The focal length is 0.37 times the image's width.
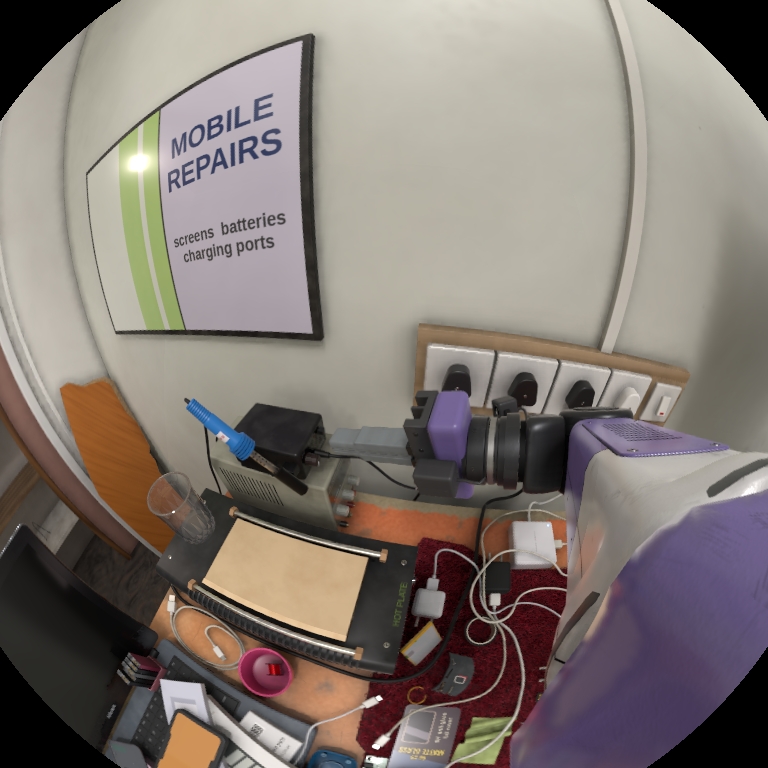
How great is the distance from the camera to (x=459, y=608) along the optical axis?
287 mm

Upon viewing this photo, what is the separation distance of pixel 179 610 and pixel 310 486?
32.3cm

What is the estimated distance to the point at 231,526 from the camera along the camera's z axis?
1.087 ft

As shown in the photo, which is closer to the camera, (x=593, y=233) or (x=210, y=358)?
(x=593, y=233)

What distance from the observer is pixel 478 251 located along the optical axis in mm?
280

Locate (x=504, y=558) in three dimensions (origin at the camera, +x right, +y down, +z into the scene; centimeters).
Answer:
(19.1, 27.7, 35.7)

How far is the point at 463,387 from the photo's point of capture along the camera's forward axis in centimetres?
32.7

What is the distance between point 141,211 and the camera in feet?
0.962

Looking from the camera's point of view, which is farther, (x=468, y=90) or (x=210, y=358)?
(x=210, y=358)

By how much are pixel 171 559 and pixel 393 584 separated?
12.55 inches

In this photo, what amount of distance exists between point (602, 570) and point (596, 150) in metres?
0.384

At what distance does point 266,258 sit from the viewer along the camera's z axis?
0.320 metres

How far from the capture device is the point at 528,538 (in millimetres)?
355

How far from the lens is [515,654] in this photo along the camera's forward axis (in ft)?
0.719

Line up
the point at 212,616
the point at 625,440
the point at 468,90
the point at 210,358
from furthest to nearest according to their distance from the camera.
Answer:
1. the point at 210,358
2. the point at 212,616
3. the point at 468,90
4. the point at 625,440

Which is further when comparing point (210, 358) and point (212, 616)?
point (210, 358)

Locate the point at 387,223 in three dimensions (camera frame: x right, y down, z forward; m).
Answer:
(0.004, -0.183, 0.283)

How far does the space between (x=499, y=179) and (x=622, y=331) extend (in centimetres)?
25.4

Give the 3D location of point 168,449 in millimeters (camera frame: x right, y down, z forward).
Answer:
(-736, 224, 742)

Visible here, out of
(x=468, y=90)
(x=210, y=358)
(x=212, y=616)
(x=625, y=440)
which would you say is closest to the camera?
(x=625, y=440)

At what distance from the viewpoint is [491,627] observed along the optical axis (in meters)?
0.259

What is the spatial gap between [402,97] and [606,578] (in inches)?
15.02

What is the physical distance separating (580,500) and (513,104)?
36.2 centimetres
